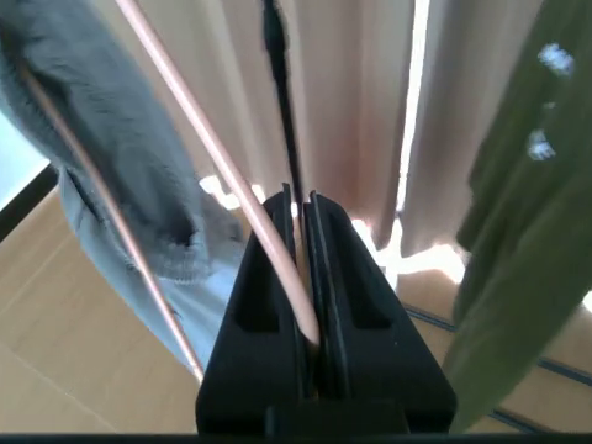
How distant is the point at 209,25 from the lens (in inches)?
31.48

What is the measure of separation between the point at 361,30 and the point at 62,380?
4.050ft

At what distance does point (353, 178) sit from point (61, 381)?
104.0 cm

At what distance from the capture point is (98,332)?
1.230 metres

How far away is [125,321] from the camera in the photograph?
1238 mm

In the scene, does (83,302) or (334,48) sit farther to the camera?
(83,302)

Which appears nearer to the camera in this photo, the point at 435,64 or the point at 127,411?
the point at 435,64

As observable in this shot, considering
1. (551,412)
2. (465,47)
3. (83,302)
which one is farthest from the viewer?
(83,302)

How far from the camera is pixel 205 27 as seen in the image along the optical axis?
809 mm

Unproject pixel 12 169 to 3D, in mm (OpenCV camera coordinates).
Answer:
(-1138, -211, 1540)

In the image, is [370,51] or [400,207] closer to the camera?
[370,51]

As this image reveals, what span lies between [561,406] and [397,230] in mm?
550

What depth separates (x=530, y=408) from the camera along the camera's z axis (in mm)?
951

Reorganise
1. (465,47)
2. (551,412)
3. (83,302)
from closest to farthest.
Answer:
(465,47), (551,412), (83,302)

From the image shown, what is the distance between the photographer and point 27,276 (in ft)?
4.569

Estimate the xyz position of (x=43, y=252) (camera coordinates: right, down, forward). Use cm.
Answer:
(-94.3, 11.3, 144.0)

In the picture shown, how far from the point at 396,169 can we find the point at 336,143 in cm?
15.4

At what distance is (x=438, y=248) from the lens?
1144mm

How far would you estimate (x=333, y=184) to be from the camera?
1.080 m

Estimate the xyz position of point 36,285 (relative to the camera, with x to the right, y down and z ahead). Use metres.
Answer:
(-0.923, 0.226, 1.367)

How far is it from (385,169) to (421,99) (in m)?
0.226

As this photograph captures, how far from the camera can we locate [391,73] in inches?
29.33

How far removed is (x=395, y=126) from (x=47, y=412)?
1215 millimetres
